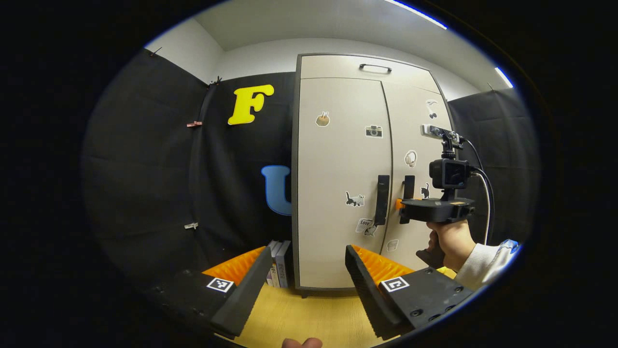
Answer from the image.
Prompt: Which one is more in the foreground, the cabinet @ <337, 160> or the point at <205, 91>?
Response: the cabinet @ <337, 160>

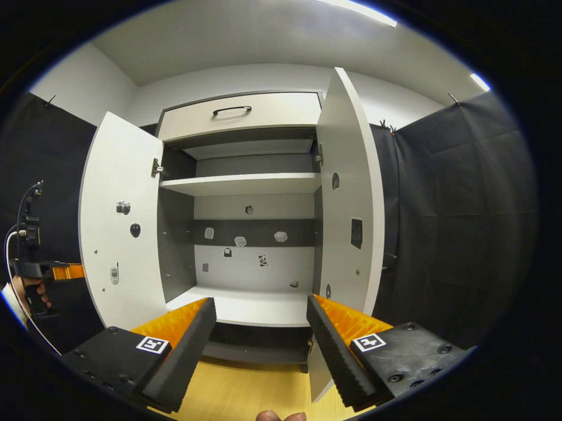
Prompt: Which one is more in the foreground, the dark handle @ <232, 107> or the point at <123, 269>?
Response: the point at <123, 269>

